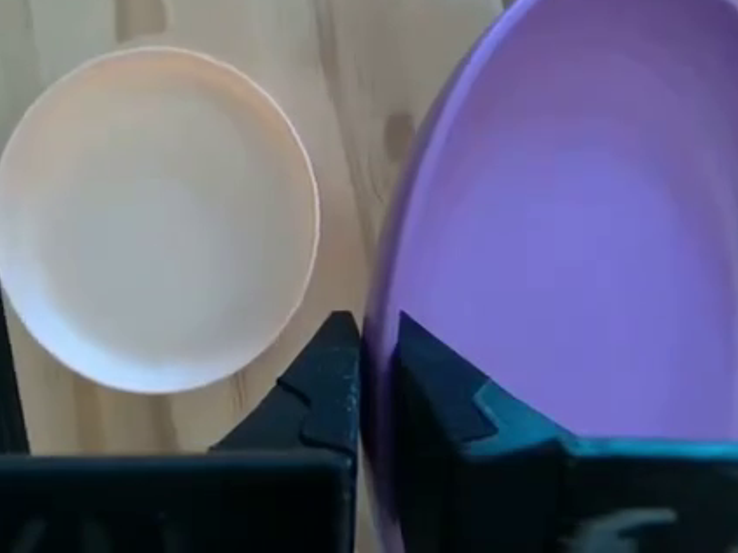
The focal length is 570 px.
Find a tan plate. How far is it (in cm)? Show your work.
Location: (154, 211)
Edges: (155, 47), (155, 391)
Size in pixels = 391 − 47 = 344 px
Actual size ≈ 18.8 cm
Distance = focal length × actual size ÷ size in pixels = 570 × 18.8 ÷ 344 = 31.2 cm
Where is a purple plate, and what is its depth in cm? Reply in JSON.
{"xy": [608, 246], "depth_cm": 15.8}
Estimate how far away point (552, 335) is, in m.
0.147
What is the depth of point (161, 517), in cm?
3.4
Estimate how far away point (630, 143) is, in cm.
16.1
